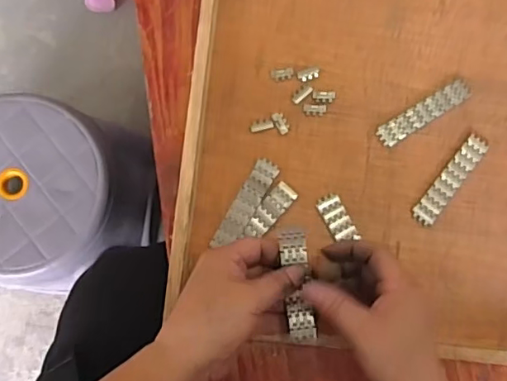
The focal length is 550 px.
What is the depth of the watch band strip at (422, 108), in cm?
47.6
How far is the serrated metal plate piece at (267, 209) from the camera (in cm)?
46.4
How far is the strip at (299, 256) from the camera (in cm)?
40.5
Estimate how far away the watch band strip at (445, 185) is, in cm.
47.0
